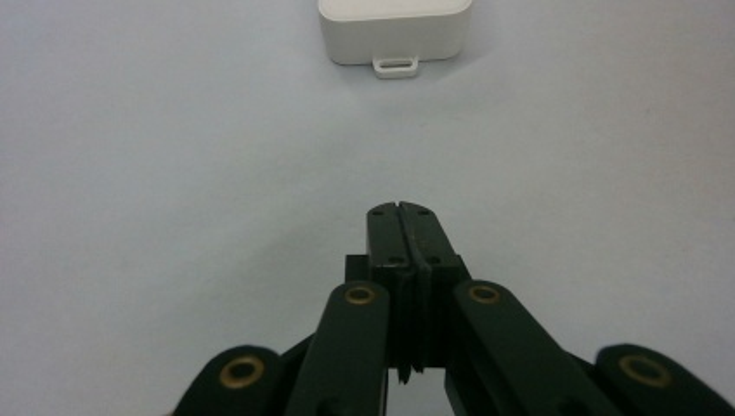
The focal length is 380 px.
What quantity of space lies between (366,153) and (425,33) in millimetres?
62

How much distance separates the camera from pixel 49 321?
0.489ft

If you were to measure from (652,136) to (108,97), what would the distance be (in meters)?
0.267

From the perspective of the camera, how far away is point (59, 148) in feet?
0.602

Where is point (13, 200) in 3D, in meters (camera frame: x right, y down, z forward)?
(-0.164, -0.004, 0.173)

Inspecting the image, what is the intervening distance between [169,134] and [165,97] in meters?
0.024

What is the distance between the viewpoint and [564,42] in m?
0.193

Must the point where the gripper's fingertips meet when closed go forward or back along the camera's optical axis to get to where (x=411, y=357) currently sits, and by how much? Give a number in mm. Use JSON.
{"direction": "back", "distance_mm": 32}

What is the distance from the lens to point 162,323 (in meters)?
0.147

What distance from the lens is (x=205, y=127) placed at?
0.601 ft

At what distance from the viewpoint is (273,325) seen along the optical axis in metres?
0.144

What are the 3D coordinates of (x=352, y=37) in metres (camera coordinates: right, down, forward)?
(-0.007, -0.079, 0.174)

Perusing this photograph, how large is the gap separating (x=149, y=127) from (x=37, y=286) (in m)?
0.084

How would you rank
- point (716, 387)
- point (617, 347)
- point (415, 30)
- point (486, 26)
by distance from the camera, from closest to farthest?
point (617, 347) → point (716, 387) → point (415, 30) → point (486, 26)

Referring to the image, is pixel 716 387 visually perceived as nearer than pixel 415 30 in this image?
Yes

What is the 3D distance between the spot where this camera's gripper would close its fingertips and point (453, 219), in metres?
0.052

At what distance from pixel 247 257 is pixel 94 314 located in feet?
0.209

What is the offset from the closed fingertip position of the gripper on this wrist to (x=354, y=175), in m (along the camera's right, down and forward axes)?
(-0.015, -0.022, 0.055)

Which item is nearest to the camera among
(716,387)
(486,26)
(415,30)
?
(716,387)

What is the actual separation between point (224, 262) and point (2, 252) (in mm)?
100

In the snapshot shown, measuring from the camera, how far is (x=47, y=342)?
146mm

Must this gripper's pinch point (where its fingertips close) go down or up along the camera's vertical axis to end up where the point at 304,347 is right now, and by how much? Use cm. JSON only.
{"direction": "down", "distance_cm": 1.8}

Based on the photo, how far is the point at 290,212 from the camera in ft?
0.535

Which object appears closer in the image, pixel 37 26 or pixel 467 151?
pixel 467 151

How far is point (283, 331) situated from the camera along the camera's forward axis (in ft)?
0.470

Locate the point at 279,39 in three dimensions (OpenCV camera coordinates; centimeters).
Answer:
(-4.8, -9.2, 20.4)

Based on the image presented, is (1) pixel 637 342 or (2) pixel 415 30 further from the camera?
(2) pixel 415 30
